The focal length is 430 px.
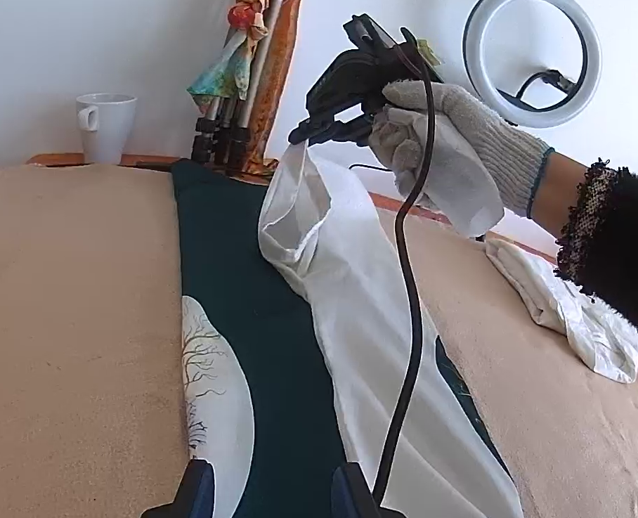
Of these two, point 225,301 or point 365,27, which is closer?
point 225,301

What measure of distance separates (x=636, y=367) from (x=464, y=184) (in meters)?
0.431

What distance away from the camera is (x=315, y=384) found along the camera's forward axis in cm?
27.5

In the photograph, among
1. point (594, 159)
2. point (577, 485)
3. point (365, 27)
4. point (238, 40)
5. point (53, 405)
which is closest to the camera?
point (53, 405)

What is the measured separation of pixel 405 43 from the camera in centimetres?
31.9

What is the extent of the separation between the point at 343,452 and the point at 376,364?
0.077 metres

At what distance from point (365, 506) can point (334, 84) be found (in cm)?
34.9

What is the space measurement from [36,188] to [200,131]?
23.4 cm

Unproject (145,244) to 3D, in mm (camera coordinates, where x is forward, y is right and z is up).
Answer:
(376, -158, 18)

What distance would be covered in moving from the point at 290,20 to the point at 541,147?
1.332 ft

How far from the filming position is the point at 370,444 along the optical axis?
23.6cm

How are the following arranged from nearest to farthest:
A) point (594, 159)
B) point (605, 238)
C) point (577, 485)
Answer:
point (605, 238)
point (577, 485)
point (594, 159)

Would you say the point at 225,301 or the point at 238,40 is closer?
the point at 225,301

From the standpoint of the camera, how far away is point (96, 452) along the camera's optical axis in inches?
7.36

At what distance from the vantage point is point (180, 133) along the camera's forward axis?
620mm

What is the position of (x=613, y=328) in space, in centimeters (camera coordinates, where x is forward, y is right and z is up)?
(52.5, 43.6, -7.3)

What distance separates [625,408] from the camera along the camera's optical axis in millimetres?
409

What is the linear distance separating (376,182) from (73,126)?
0.496 meters

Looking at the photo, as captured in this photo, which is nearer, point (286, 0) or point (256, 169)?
point (286, 0)

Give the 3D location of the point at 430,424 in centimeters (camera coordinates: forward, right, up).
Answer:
(25.9, 7.5, -10.3)

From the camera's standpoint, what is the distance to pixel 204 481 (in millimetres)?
96

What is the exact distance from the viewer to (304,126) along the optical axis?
43.3 cm

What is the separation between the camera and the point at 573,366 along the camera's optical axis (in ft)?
1.440
